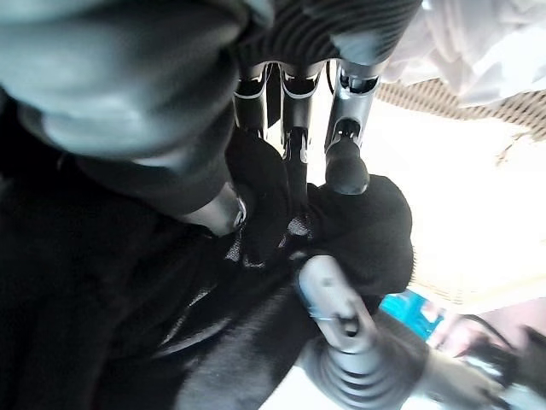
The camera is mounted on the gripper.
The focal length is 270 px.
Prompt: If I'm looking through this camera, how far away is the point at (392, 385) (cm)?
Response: 14.0 centimeters

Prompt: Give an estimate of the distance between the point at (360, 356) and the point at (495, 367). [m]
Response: 0.108 meters

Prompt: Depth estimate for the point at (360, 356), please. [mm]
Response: 130 millimeters

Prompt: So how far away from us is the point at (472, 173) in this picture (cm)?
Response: 34.0 centimeters

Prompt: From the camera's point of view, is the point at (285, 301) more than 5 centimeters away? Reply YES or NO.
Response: YES

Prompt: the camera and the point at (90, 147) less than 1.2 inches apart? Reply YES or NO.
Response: NO

